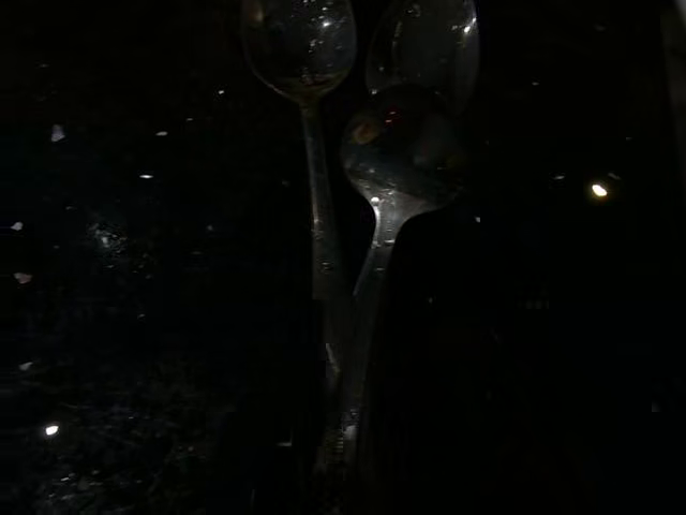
[request] Which has the larger depth value, the spoons seen at [375, 161] or pixel [668, 72]?
[reply] pixel [668, 72]
[request] Of pixel [330, 467] and pixel [53, 160], which sits deeper in the scene?
[reply] pixel [53, 160]
[request] What's the depth of pixel [98, 486] in this frame, in centimeters?
[reply] 10.1
[request] Is pixel [210, 243] less than 30 cm away from where the picture was taken?
[reply] Yep.
[request] Need depth of pixel [224, 249] from the camera. (in centimeters)
[reply] 12.9
[request] The spoons seen at [375, 161] and pixel [210, 243]: distance, in centimeters?
[reply] 5.5
[request] What distance separates pixel [306, 86] from the camera, in centimeters?
[reply] 12.6
